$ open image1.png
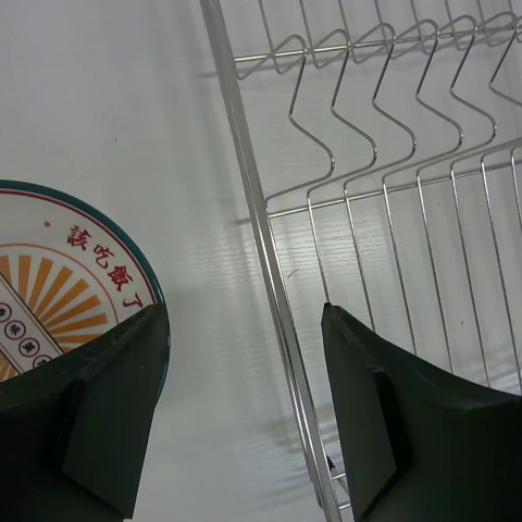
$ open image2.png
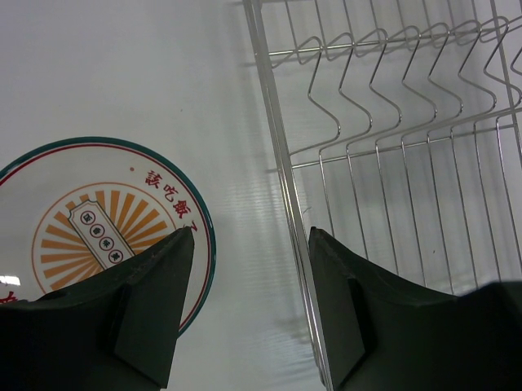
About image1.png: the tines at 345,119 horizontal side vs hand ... right
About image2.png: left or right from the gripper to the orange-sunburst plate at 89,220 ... left
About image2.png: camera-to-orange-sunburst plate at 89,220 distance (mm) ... 279
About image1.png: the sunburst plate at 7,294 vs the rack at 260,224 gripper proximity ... rack
